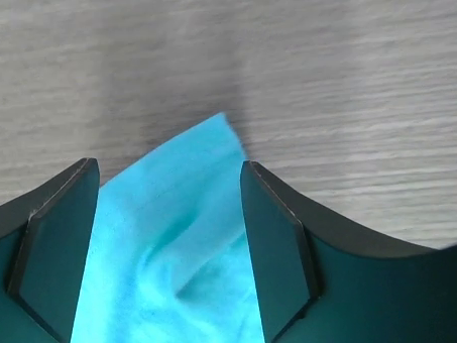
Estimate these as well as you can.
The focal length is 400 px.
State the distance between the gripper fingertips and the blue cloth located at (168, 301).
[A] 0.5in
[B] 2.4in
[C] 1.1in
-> [B]
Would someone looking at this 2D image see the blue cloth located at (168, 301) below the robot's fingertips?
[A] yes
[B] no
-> [A]
